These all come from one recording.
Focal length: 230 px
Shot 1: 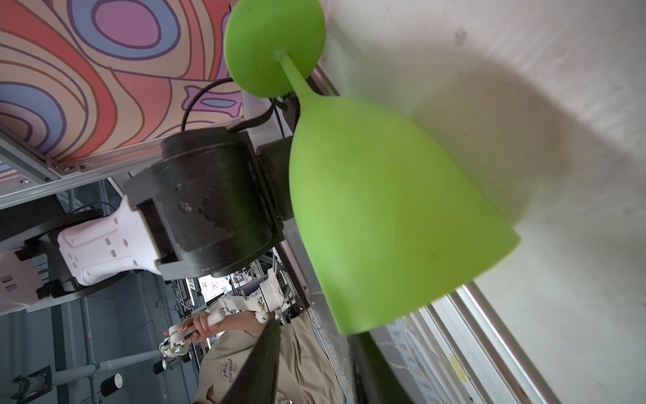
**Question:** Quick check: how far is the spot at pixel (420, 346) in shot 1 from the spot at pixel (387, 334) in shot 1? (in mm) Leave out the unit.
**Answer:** 53

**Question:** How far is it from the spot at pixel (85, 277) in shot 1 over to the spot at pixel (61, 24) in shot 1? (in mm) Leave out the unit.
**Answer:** 294

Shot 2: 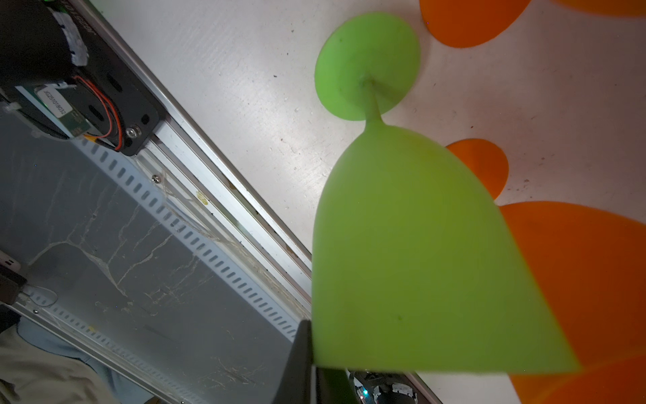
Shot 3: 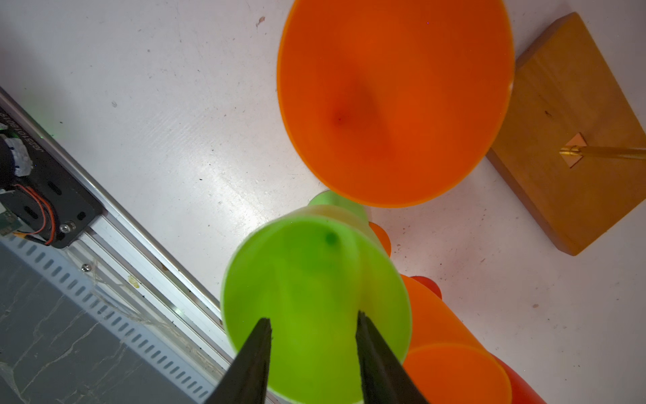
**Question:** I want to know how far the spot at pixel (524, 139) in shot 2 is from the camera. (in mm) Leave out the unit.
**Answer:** 192

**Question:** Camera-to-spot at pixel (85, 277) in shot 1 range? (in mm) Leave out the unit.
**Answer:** 242

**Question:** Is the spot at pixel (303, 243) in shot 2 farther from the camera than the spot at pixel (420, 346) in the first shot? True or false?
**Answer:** True

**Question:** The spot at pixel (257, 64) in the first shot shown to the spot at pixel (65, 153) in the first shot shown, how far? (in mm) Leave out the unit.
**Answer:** 479

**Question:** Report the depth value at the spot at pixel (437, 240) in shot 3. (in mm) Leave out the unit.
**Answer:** 281

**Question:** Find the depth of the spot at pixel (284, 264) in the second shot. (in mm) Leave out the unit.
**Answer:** 295

